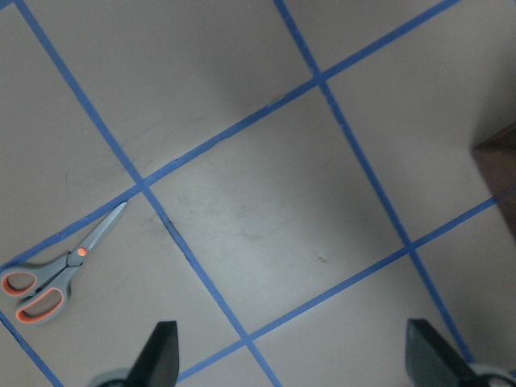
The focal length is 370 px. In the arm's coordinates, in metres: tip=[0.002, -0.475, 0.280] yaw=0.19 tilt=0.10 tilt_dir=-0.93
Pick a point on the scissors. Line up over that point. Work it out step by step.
Scissors: at (49, 280)
Where the gripper would land: (260, 195)
Gap right in the picture ≈ -0.256 m
Gap up in the picture ≈ -0.099 m
Picture right, in the arm's axes = (cos(yaw), sin(yaw)) = (cos(0.19), sin(0.19)) = (0.982, 0.189)
Picture up, in the arm's axes = (-sin(yaw), cos(yaw)) = (-0.189, 0.982)
Move = gap right * picture right + gap up * picture up = -0.256 * (0.982, 0.189) + (-0.099) * (-0.189, 0.982) = (-0.233, -0.146) m
Goal = tip + move = (0.002, -0.475) + (-0.233, -0.146) = (-0.231, -0.621) m
Length of the move = sqrt((-0.233)^2 + (-0.146)^2) = 0.275 m
Lined up before the move (within 0.02 m)? 0.275 >= 0.02, so no
